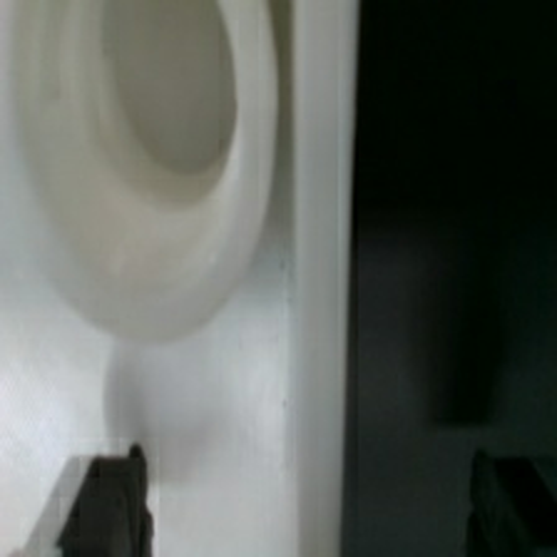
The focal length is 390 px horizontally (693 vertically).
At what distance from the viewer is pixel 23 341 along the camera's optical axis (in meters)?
0.086

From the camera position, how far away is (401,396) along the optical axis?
0.092 metres

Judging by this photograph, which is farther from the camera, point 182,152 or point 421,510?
point 421,510

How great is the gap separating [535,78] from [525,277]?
0.024m

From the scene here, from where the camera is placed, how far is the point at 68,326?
0.087 metres

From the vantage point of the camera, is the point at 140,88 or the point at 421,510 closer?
the point at 140,88

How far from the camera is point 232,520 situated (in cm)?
10.0

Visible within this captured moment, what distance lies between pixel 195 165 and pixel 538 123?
0.067 m

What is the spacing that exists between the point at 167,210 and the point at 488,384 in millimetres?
75

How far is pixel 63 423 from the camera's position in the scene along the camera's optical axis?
91 mm

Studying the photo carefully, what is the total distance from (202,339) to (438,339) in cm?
5.3

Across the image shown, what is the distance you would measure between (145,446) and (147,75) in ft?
0.162

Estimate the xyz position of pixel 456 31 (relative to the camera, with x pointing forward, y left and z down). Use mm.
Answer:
(73, -32, -25)

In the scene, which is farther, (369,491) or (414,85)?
(369,491)

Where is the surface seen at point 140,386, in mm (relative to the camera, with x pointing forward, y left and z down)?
(90, 33, 15)

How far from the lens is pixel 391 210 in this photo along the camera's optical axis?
0.267 feet

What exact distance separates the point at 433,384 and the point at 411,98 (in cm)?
3.8

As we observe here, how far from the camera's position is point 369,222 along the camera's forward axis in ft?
0.267

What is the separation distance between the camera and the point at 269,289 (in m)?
0.085

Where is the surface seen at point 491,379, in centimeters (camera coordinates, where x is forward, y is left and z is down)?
(9.1, -4.8, 1.4)

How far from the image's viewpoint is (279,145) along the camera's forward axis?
0.075 m
